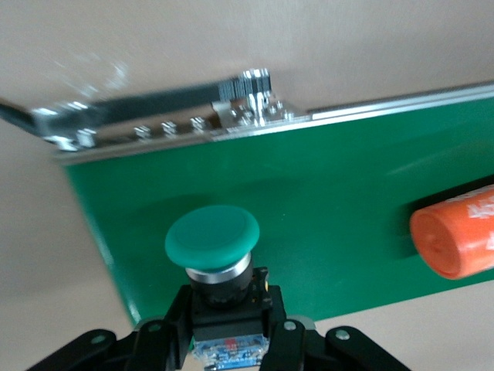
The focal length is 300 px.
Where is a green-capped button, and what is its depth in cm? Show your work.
Pixel: (211, 237)
Opposite edges: (166, 238), (258, 238)
Apparent size = 258 − 166 = 92 px
True size ≈ 3.8 cm
Distance = focal length × true size ÷ apparent size = 300 × 3.8 ÷ 92 = 12.4 cm
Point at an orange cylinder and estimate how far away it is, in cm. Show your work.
Pixel: (451, 231)
Opposite edges: (449, 199), (473, 273)
Apparent size = √((473 − 449)² + (273 − 199)²) = 78 px
True size ≈ 4.5 cm
Distance = focal length × true size ÷ apparent size = 300 × 4.5 ÷ 78 = 17.3 cm
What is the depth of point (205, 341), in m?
0.133
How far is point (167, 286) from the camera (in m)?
0.189
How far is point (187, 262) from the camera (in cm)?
11.6
